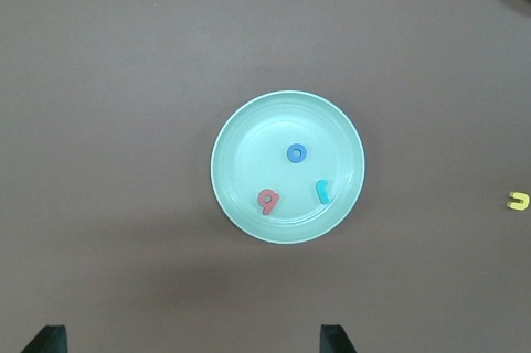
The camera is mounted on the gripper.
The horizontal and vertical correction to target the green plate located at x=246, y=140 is four centimetres right and seven centimetres up.
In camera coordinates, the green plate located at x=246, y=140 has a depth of fifty-six centimetres.
